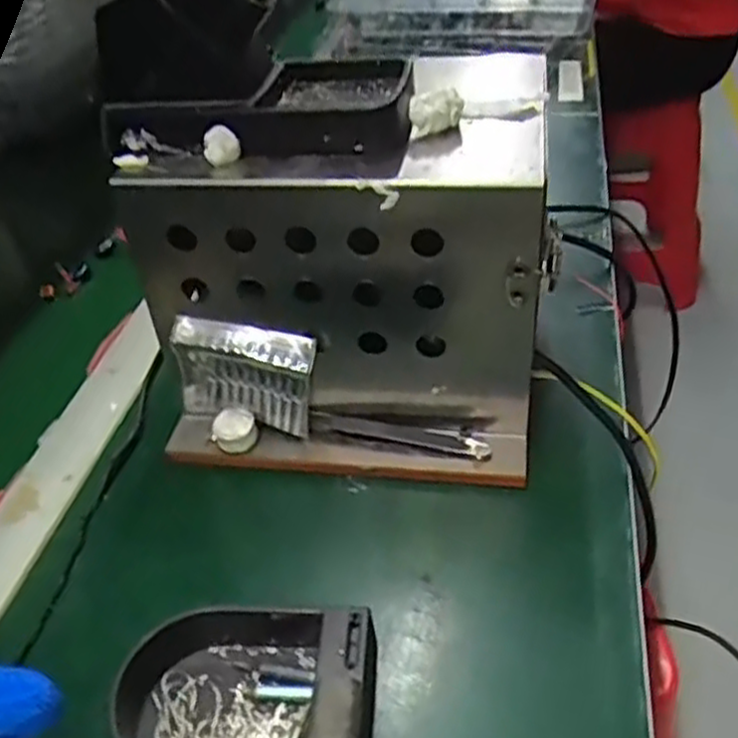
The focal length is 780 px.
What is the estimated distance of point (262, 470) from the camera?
16.84 inches

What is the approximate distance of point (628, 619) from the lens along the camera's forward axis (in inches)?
13.58

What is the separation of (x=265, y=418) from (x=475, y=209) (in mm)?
172

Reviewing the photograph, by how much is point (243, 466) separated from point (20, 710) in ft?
0.655

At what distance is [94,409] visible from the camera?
48.3 centimetres

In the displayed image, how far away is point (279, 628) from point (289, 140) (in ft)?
0.729

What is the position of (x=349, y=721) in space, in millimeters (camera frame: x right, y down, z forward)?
(-7, 129, 286)

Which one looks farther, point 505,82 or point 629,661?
point 505,82

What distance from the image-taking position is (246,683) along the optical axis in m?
0.329

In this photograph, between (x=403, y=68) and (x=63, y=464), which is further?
(x=63, y=464)

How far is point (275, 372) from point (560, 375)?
14.8cm

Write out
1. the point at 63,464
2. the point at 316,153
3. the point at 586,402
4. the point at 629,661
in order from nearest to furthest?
1. the point at 629,661
2. the point at 316,153
3. the point at 586,402
4. the point at 63,464

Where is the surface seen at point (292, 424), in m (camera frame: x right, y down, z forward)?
(-0.042, 0.031, 0.432)

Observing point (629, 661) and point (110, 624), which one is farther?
point (110, 624)

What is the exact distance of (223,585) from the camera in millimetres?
382

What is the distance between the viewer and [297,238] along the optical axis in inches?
14.45

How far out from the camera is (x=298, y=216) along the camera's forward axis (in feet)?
1.173

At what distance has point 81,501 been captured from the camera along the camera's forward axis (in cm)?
42.3

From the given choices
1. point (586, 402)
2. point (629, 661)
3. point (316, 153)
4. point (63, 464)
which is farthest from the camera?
point (63, 464)

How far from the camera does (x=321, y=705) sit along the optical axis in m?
0.292

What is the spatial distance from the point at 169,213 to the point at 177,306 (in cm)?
5.5

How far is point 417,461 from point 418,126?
171 mm

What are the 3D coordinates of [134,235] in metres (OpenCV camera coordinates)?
(-0.115, -0.066, 0.383)
